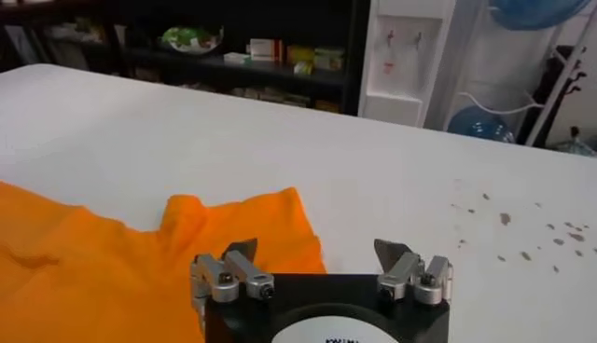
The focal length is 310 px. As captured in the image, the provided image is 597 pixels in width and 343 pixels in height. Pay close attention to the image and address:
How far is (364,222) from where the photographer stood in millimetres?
281

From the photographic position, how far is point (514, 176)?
1.096ft

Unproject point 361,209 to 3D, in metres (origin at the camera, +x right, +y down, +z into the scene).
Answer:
(0.057, 0.035, 0.294)

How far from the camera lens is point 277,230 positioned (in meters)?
0.272

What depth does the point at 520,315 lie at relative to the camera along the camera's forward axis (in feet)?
0.692

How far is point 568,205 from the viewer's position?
29.7 cm

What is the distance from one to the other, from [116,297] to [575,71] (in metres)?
1.741

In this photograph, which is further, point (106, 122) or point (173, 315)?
point (106, 122)

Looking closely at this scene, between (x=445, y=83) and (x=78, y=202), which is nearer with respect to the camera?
(x=78, y=202)

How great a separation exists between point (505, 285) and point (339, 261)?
12.5 cm

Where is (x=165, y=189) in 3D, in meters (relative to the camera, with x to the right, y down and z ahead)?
(-0.142, 0.018, 0.317)

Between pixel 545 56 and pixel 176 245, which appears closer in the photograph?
pixel 176 245

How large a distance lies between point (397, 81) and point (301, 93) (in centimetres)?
56.8

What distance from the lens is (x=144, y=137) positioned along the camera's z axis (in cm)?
40.0

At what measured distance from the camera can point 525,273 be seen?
0.778ft

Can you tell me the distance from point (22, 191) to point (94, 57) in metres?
2.520

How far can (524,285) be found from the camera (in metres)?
0.228
